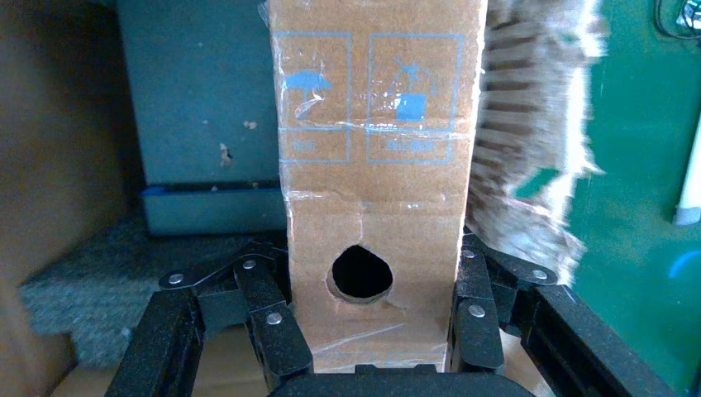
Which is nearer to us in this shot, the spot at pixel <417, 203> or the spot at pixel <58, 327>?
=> The spot at pixel <417, 203>.
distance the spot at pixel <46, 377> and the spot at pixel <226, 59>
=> 29.0 cm.
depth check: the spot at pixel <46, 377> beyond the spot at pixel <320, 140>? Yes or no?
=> Yes.
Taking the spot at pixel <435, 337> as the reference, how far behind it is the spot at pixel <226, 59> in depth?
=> 19.7 cm.
